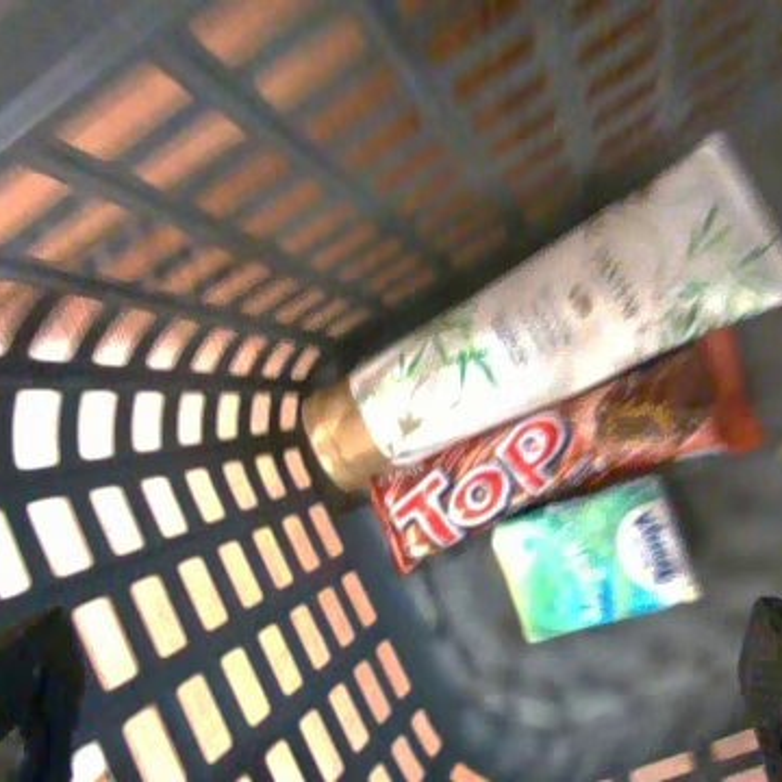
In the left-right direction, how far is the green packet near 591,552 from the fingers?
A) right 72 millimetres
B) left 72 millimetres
A
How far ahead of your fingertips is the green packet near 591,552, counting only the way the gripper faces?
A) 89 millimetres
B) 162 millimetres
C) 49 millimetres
B
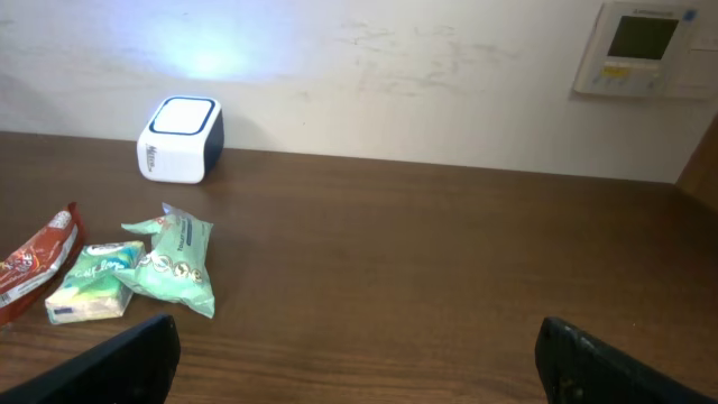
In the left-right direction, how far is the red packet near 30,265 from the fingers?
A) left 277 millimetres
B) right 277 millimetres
A
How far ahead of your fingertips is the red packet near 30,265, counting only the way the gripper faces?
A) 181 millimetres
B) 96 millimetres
A
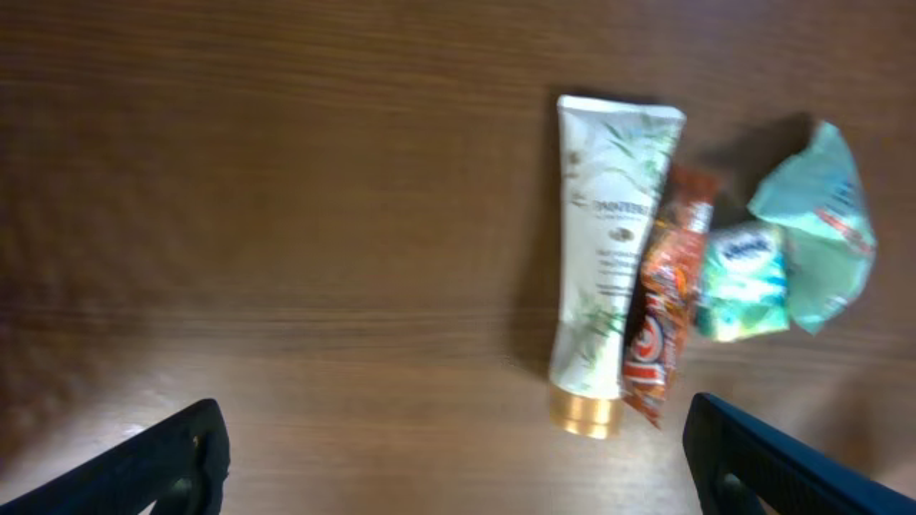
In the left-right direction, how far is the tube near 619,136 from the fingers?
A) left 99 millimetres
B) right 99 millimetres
B
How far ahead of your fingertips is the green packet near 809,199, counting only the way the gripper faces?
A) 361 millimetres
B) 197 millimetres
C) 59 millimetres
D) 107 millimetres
B
